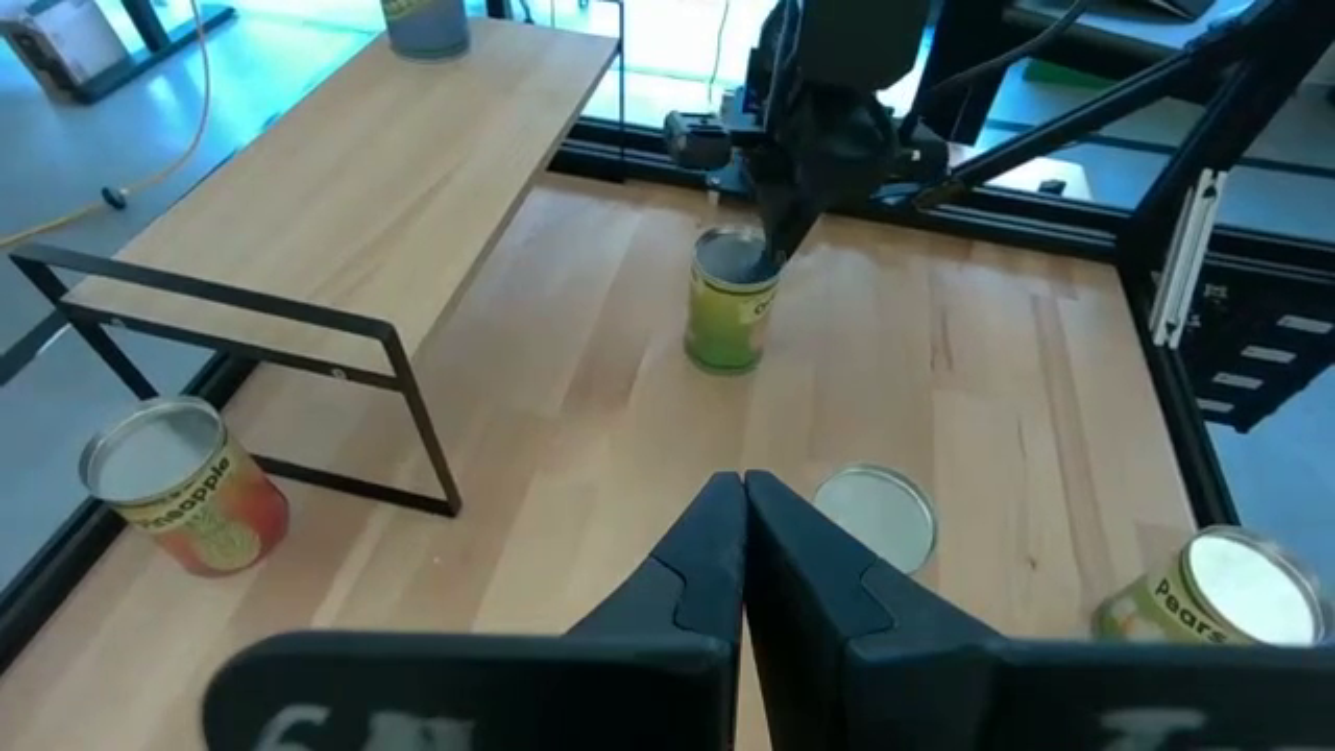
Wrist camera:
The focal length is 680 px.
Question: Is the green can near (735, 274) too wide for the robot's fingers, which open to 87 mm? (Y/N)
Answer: N

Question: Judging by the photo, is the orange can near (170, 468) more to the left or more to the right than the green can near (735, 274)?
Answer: left

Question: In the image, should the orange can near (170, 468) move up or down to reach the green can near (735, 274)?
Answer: up

